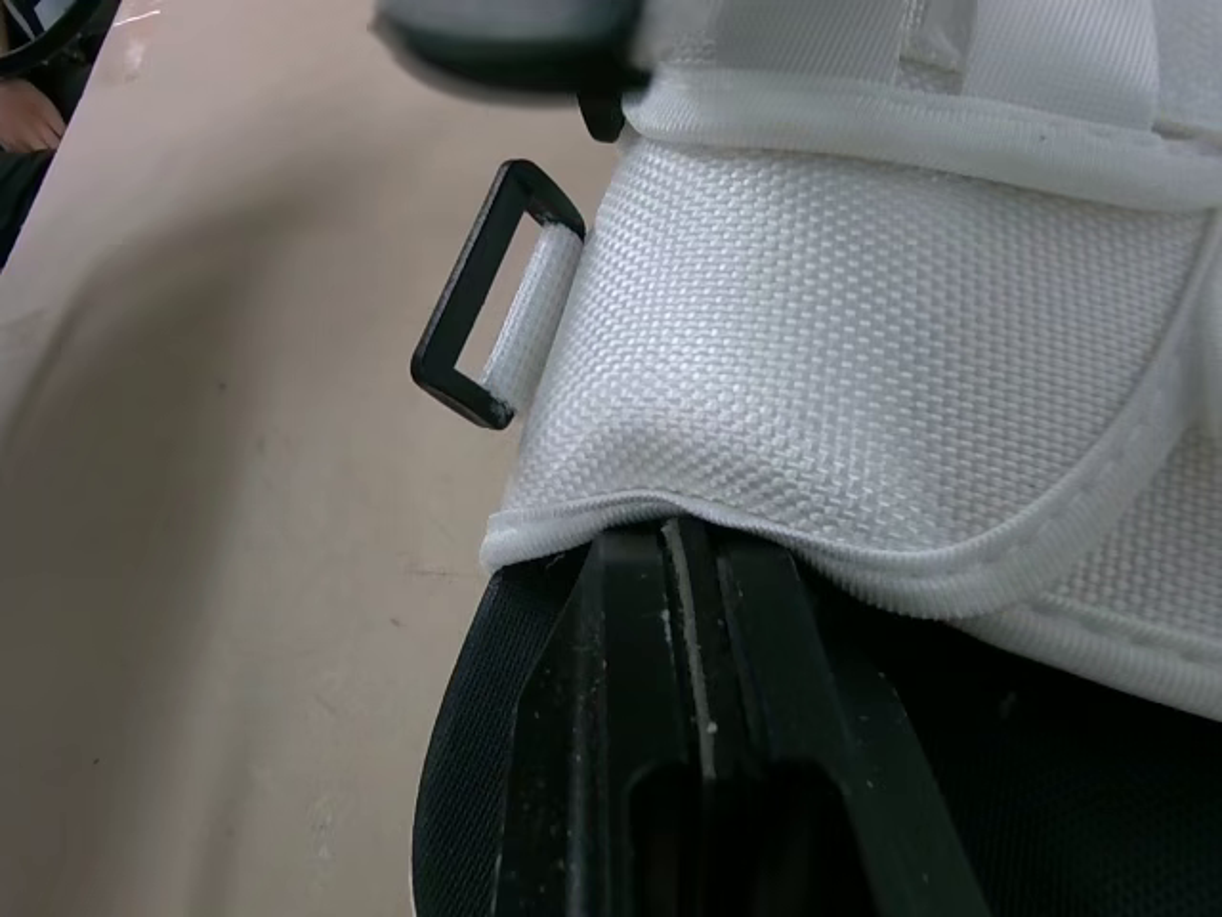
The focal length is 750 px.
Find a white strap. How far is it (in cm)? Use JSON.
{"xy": [524, 344], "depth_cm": 9.9}
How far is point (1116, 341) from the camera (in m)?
0.074
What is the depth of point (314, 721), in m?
0.129
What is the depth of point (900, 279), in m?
0.073
